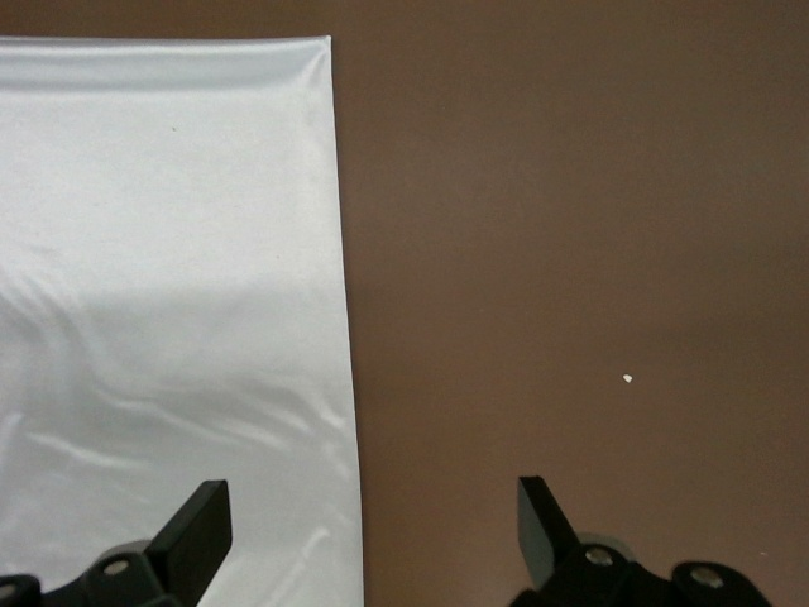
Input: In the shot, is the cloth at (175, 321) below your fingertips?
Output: No.
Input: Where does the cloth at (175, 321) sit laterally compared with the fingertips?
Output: 8.4 inches to the left.
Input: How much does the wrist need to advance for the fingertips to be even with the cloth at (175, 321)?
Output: 12.4 inches.
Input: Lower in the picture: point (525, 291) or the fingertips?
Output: The fingertips.
